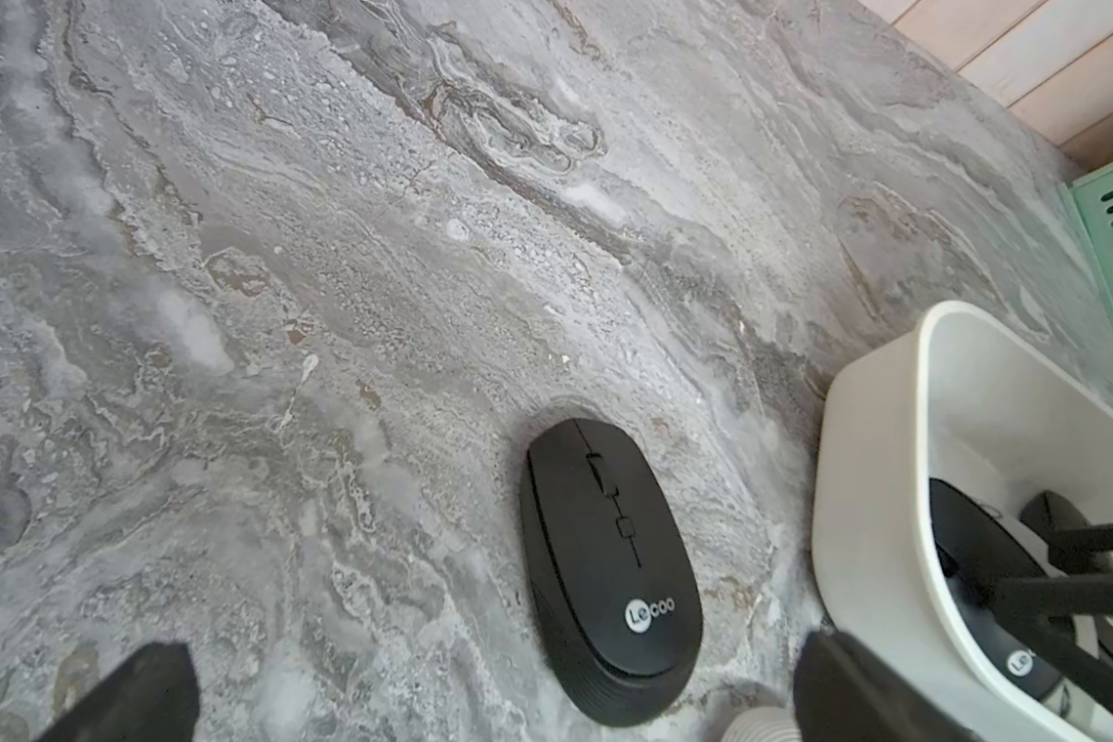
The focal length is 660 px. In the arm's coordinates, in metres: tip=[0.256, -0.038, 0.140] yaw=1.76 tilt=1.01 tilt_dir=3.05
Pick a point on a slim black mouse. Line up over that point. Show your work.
Slim black mouse: at (605, 553)
Where the gripper would land: (323, 658)
Gap right in the image ≈ 0.085 m
Gap up in the image ≈ 0.030 m
Image right, in the arm's axes = (cos(yaw), sin(yaw)) = (cos(1.76), sin(1.76)) = (-0.188, 0.982)
Image up, in the arm's axes = (-sin(yaw), cos(yaw)) = (-0.982, -0.188)
Move = gap right × image right + gap up × image up = 0.085 × (-0.188, 0.982) + 0.030 × (-0.982, -0.188) = (-0.045, 0.078) m
Goal = tip + move = (0.256, -0.038) + (-0.045, 0.078) = (0.211, 0.040) m
Length of the move = √((-0.045)² + 0.078²) = 0.090 m
Lined up already (within 0.02 m)? 0.090 ≥ 0.02, so no
